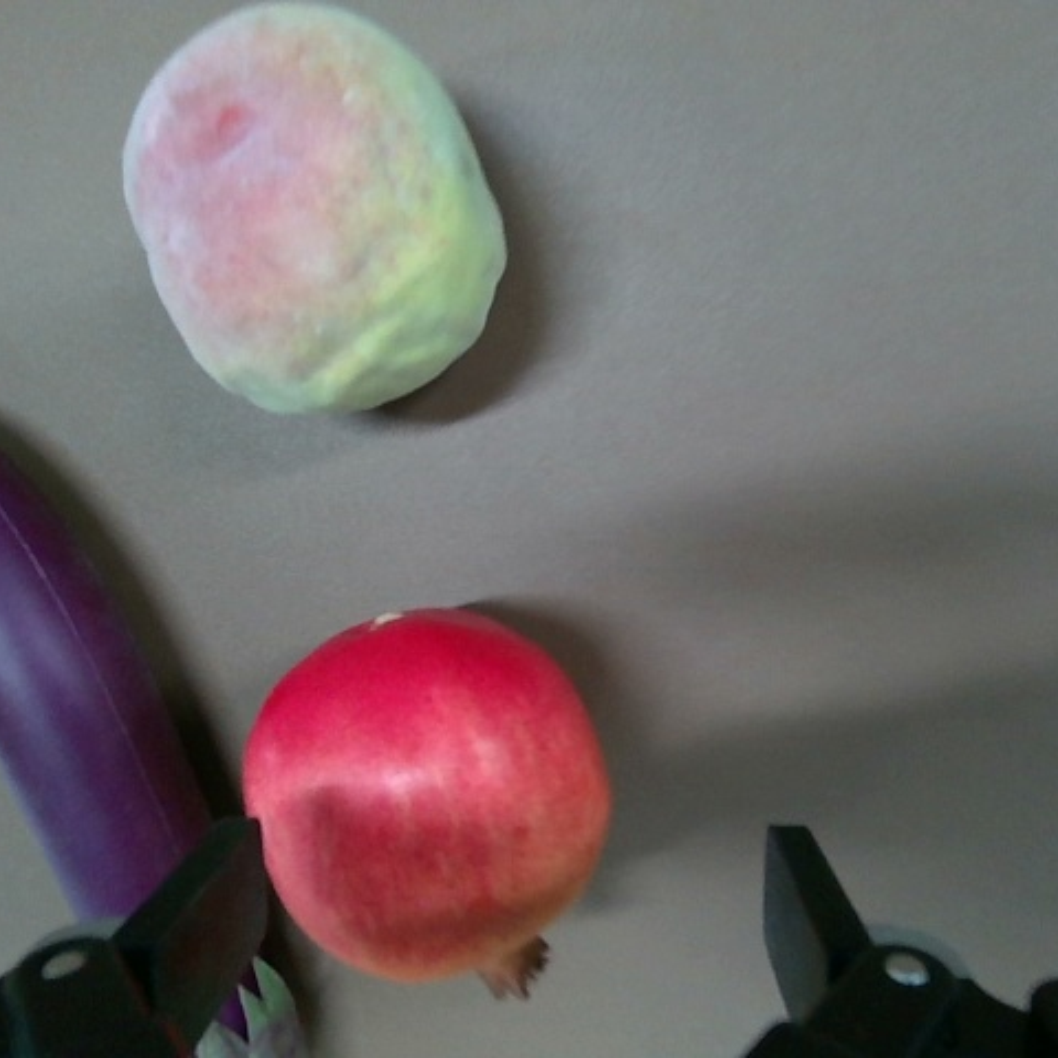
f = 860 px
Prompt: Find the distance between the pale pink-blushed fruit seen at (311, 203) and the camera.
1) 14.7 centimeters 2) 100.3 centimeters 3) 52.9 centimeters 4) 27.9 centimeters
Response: 1

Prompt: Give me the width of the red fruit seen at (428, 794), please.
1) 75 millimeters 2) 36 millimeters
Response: 1

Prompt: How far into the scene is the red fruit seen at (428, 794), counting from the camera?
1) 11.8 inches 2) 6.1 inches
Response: 2

